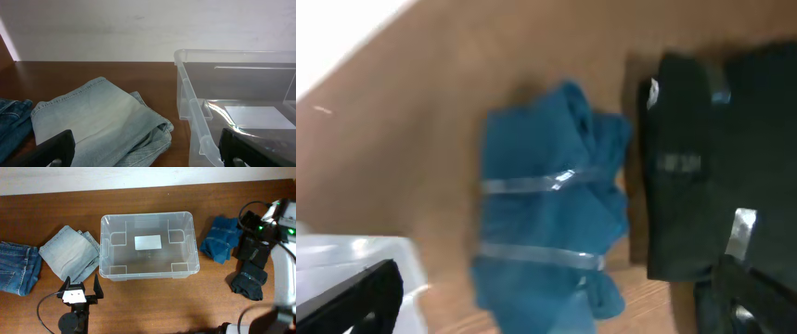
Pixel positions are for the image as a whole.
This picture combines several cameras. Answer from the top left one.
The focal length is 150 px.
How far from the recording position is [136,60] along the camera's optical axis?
2.012 ft

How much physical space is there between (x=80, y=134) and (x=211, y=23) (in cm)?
54.3

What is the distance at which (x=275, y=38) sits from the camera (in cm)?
56.8

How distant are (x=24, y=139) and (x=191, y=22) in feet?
1.886

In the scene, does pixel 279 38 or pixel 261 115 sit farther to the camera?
pixel 279 38

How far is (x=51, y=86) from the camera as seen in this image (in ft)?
1.493

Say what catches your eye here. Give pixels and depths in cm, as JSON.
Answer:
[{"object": "folded light-blue jeans", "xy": [92, 115], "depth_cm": 30.9}, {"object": "pale wall", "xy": [138, 28], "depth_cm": 55.1}]

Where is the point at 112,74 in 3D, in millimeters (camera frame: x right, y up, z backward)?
(-126, 32, -518)

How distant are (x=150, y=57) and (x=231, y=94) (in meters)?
0.329

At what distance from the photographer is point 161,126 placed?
0.828 ft

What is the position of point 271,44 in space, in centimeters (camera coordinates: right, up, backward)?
(47.9, 15.3, -58.0)

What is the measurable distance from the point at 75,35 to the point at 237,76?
55.6cm

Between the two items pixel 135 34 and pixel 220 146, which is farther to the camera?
pixel 135 34

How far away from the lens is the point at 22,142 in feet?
0.941

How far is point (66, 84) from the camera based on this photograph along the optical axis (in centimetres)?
46.2

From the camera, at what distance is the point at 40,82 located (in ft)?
1.563

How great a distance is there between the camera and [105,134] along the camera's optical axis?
0.868ft

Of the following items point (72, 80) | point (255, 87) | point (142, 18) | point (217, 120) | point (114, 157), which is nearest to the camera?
point (114, 157)
